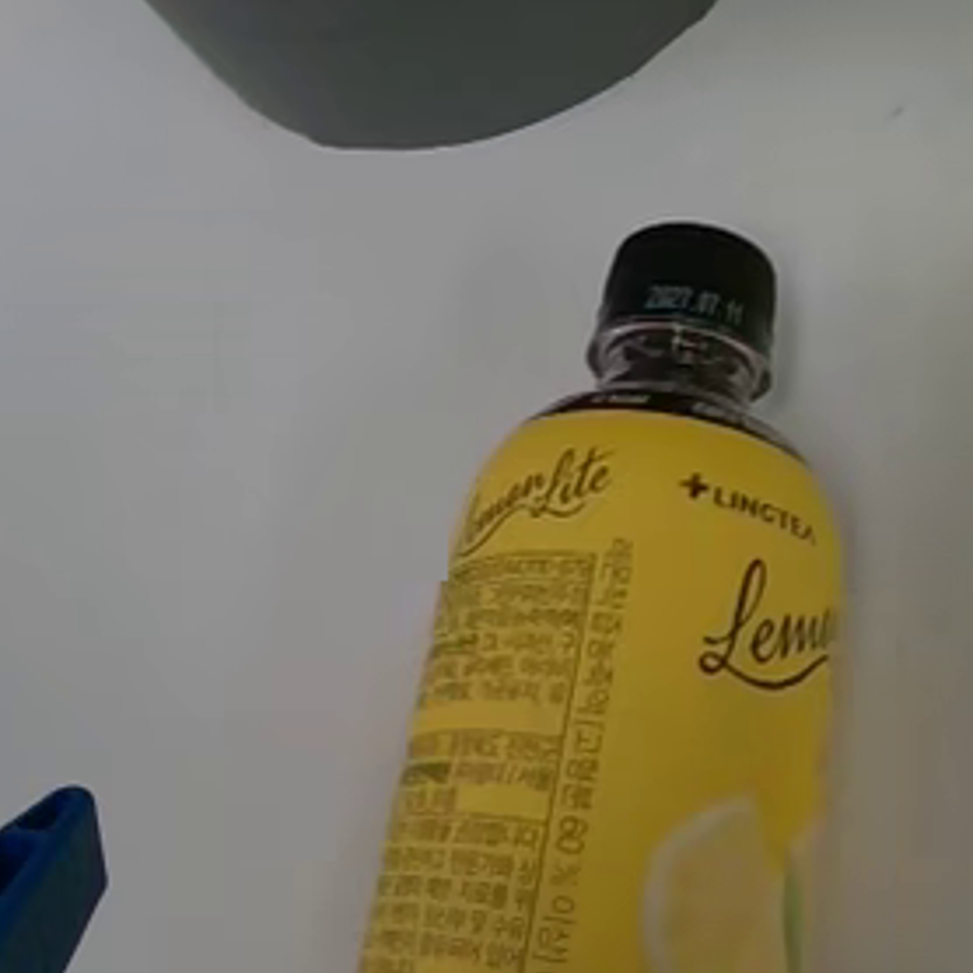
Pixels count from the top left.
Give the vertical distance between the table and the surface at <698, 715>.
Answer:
about 5.9 centimeters
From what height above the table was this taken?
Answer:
about 23.8 centimeters
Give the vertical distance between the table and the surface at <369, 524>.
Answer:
about 0.0 centimeters
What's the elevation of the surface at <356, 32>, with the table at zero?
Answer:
about 4.2 centimeters
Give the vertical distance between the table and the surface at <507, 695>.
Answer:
about 6.3 centimeters
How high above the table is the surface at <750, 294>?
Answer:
about 4.0 centimeters
